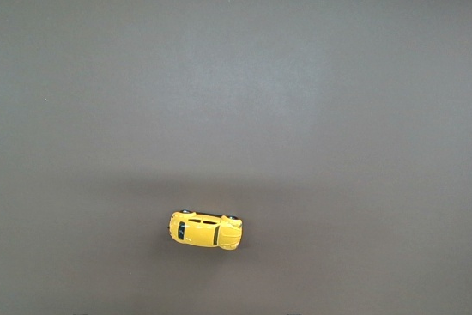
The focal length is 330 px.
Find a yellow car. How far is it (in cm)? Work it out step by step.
Pixel: (192, 228)
Edge pixels: (169, 224), (241, 234)
Size in pixels = √((241 - 169)² + (234 - 224)²) = 73 px
True size ≈ 10.4 cm
Distance from the camera = focal length × true size / size in pixels = 330 × 10.4 / 73 = 47.0 cm
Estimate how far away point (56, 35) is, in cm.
44.7
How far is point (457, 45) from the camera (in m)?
0.434
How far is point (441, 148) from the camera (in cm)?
46.3
